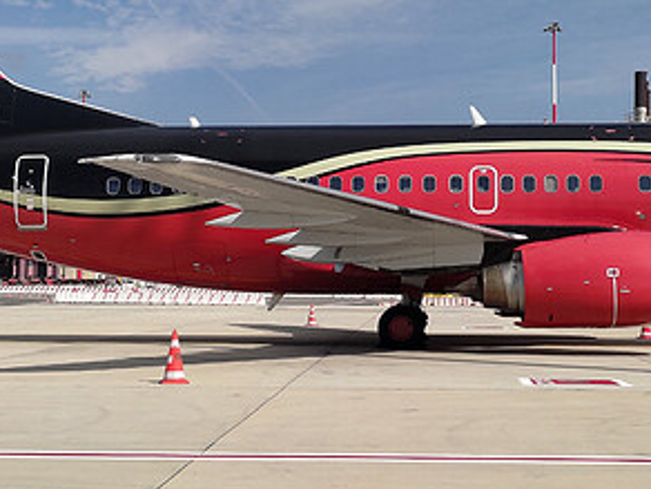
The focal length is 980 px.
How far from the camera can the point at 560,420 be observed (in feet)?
30.8

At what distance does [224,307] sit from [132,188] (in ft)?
68.1

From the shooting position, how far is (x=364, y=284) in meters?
17.6

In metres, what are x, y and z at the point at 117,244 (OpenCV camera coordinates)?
(-3.91, 0.00, 18.55)

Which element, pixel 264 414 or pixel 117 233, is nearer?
pixel 264 414

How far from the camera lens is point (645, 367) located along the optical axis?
47.3 feet

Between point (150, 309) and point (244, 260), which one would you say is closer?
point (244, 260)

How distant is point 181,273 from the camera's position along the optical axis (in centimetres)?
1858

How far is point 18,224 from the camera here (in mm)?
18853

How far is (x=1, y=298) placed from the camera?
52007mm

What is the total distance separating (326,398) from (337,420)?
1.56 m

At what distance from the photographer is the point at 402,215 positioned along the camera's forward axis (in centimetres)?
1534

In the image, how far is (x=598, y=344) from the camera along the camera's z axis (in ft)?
61.4

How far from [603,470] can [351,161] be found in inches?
447

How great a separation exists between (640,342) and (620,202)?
12.5ft

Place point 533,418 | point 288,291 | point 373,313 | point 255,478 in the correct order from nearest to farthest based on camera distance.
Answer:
point 255,478 < point 533,418 < point 288,291 < point 373,313

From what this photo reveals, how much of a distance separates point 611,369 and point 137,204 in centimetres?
906

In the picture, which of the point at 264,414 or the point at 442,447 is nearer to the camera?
the point at 442,447

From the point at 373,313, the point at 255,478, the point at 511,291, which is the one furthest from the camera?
the point at 373,313

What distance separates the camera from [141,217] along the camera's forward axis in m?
18.3

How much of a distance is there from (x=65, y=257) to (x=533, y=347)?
9.03m

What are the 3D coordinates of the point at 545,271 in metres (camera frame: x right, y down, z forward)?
(3.49, 0.42, 15.50)

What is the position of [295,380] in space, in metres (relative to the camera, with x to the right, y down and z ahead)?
(-0.38, 1.75, 12.71)
